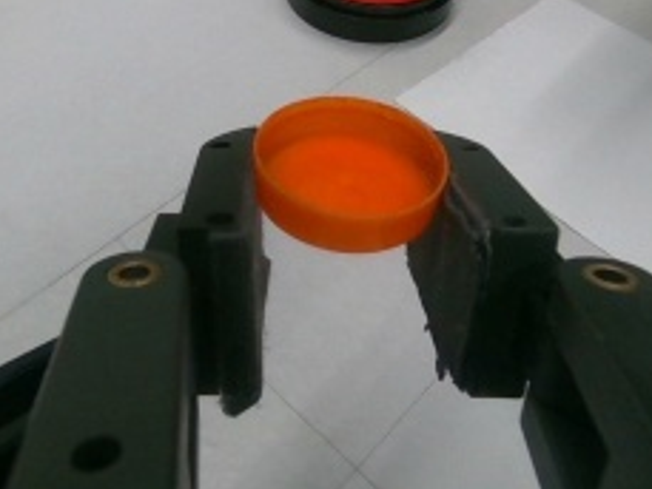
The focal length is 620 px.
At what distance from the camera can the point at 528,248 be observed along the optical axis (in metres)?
0.080

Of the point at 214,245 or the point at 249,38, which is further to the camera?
the point at 249,38

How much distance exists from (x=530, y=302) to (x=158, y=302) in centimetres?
4.9

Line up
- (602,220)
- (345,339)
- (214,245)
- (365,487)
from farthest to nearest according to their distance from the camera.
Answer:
(602,220) > (345,339) > (365,487) > (214,245)

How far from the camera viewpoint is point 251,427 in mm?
145

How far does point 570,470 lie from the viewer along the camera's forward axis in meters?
0.073

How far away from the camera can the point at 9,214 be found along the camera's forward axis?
174 millimetres

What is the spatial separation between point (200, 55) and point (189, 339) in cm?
17.6

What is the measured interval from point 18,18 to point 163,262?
0.646 ft

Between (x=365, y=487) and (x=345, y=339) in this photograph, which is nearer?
(x=365, y=487)

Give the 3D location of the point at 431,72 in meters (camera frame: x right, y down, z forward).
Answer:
(0.038, -0.063, 0.228)

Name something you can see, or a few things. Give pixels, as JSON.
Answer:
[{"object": "shallow round orange plastic cap", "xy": [348, 169]}]

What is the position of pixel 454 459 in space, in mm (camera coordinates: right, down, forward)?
(30, 50, 146)

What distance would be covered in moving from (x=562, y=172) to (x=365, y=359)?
0.096m

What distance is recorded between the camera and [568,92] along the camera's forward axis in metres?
0.228

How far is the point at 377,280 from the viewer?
173mm

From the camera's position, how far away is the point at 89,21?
22.9 cm

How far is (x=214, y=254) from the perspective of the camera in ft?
0.260
